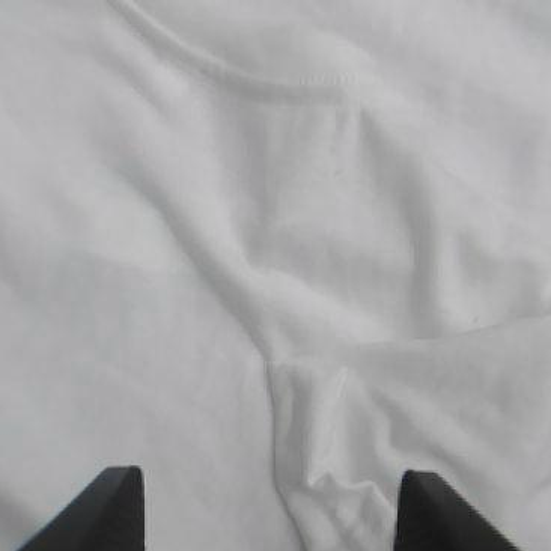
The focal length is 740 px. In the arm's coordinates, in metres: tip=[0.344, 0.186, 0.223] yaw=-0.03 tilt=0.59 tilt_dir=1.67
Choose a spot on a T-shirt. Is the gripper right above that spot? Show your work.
T-shirt: at (235, 243)
Where the gripper would land: (297, 506)
Gap right in the image ~ -0.022 m
Gap up in the image ~ 0.092 m
Image right, in the arm's axes = (cos(yaw), sin(yaw)) = (cos(-0.03), sin(-0.03)) = (1.000, -0.030)
Image up, in the arm's axes = (-sin(yaw), cos(yaw)) = (0.030, 1.000)
Move = gap right * image right + gap up * image up = -0.022 * (1.000, -0.030) + 0.092 * (0.030, 1.000) = (-0.019, 0.093) m
Goal = tip + move = (0.344, 0.186) + (-0.019, 0.093) = (0.325, 0.279) m
Distance to move = sqrt((-0.019)**2 + 0.093**2) = 0.095 m
Lined up (within 0.02 m)? 0.095 >= 0.02, so no
